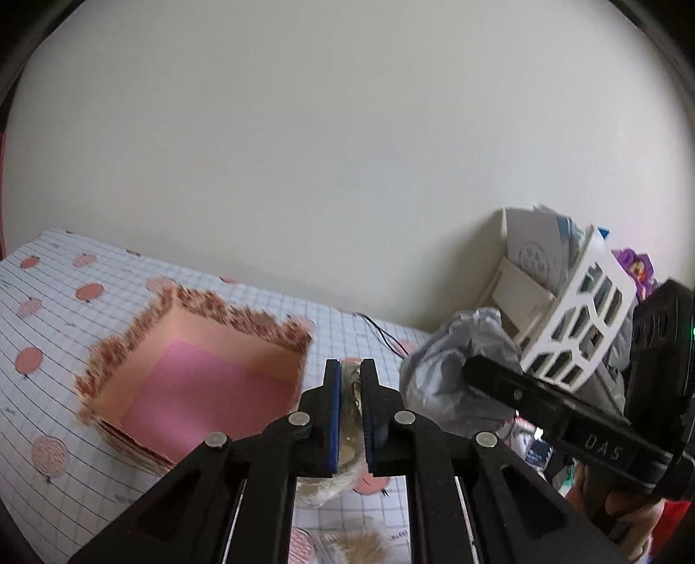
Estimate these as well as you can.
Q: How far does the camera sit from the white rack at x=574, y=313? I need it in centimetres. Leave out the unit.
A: 42.7
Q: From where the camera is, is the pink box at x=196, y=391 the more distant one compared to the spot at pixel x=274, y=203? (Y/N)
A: N
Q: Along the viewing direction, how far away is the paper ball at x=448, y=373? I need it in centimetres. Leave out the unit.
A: 14.3
